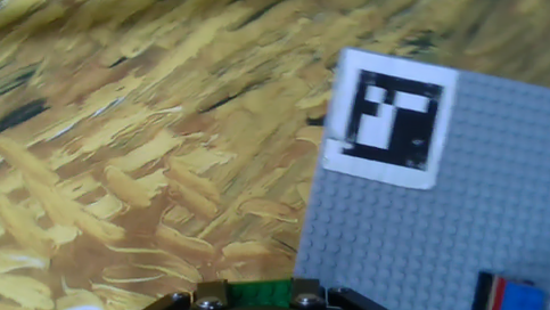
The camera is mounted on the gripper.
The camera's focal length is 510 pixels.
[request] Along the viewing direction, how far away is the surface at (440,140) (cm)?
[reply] about 29.6 centimetres
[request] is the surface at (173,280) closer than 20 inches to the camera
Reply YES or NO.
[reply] YES
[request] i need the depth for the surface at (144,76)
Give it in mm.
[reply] about 291 millimetres
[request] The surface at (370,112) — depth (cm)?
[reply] about 29.4 centimetres
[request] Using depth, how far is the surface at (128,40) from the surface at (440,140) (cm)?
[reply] about 18.7 centimetres
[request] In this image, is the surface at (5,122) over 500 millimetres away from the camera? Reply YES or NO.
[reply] NO
